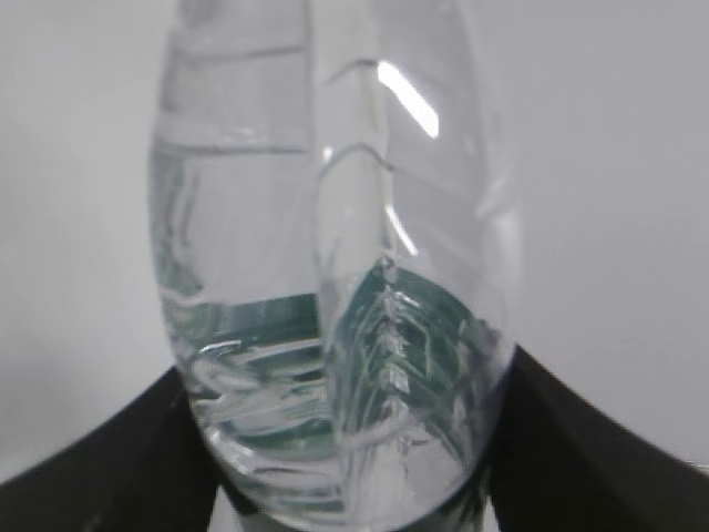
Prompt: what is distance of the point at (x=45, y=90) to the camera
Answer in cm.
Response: Somewhere near 22.7 centimeters.

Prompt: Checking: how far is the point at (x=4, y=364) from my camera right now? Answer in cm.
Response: I'd estimate 20.6 centimeters.

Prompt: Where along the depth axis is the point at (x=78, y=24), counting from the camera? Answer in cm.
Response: The depth is 24.7 centimeters.

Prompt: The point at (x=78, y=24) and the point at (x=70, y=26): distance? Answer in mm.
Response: About 6 millimeters apart.

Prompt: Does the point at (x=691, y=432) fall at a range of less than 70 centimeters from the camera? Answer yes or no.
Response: yes

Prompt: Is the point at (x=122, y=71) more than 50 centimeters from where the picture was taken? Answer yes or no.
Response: no

